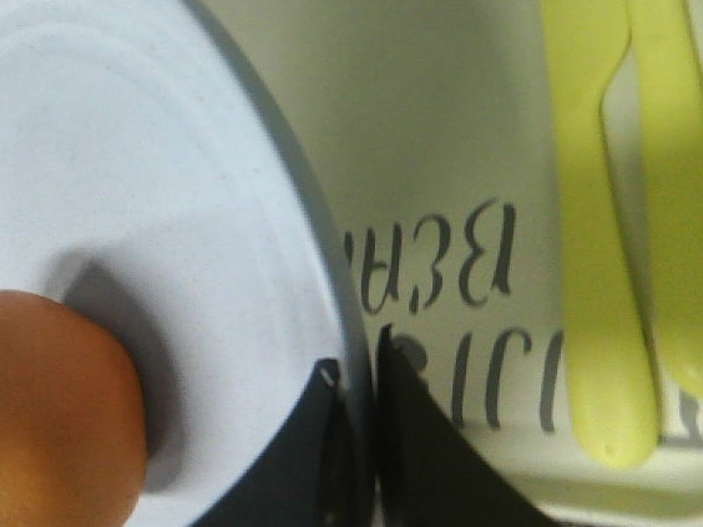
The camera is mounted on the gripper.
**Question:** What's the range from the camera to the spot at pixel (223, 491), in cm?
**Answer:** 15.2

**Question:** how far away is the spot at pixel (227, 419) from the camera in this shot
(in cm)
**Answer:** 14.8

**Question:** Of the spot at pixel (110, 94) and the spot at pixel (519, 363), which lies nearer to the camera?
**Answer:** spot at pixel (110, 94)

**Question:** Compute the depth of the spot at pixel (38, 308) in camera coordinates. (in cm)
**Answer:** 15.6

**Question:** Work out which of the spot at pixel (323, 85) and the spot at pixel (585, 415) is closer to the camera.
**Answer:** spot at pixel (585, 415)

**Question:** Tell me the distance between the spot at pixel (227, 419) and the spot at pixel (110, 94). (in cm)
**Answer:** 8.2

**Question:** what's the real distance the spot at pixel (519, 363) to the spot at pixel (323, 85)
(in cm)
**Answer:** 11.9

